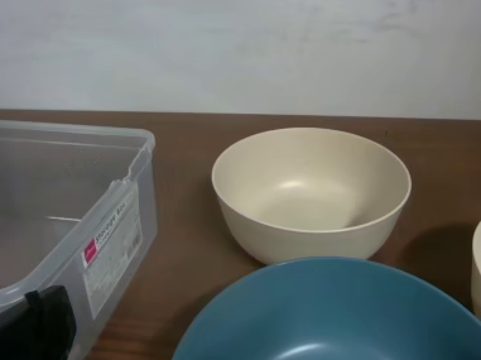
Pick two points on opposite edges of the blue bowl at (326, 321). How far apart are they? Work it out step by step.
True size ≈ 15.2 cm
Edges: (193, 322), (479, 322)
Size in pixels = 479 - 193 = 286 px
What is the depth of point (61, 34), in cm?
59.8
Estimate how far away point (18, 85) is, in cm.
64.1
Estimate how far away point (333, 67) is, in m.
0.599
